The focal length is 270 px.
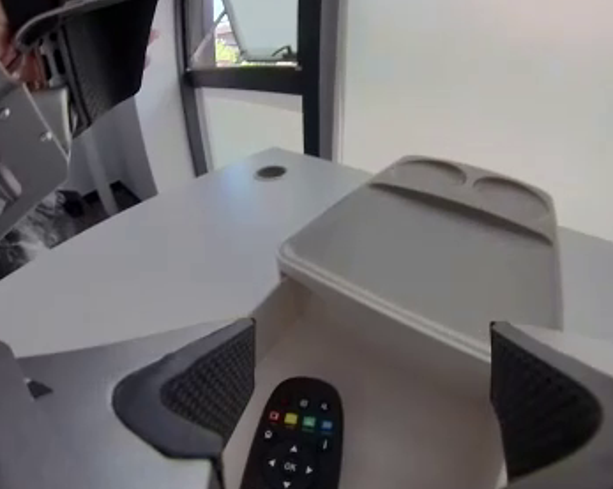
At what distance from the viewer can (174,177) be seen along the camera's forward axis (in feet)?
4.678

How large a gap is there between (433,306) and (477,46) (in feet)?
2.256

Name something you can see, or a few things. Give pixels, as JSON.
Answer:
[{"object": "open container", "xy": [412, 488]}]

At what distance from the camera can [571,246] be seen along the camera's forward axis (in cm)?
25.3

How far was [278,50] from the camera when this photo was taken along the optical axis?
3.580ft

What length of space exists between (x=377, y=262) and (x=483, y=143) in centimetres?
64.5

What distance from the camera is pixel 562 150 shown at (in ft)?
1.442

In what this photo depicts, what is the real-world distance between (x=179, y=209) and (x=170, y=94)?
1169 mm

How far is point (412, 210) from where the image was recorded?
0.705ft

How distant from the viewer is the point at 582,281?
0.683 ft

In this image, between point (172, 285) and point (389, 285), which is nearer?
point (389, 285)

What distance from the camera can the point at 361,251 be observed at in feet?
0.602

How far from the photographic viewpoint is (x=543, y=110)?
1.392ft

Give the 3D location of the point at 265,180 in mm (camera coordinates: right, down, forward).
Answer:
(-73, -108, 459)

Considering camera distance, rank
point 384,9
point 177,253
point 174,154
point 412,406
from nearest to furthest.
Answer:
1. point 412,406
2. point 177,253
3. point 384,9
4. point 174,154

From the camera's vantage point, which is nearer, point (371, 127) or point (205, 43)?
point (371, 127)

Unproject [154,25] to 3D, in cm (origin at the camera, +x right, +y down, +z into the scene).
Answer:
(-77.7, -96.1, 95.7)
